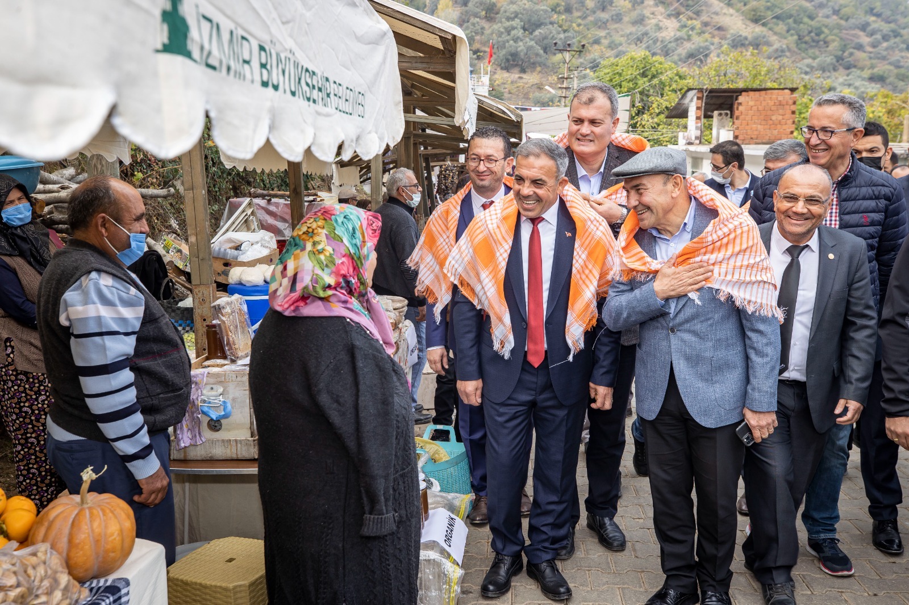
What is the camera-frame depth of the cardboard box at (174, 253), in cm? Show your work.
Edge pixels: (165, 235), (189, 272)
Physical size across the view ≈ 35.5 cm
Size in the image = √((189 − 165)² + (272 − 235)²) = 44 px
Focal length ≈ 680 px
Distance = focal length × physical size / size in the image = 680 × 35.5 / 44 = 548.6 cm
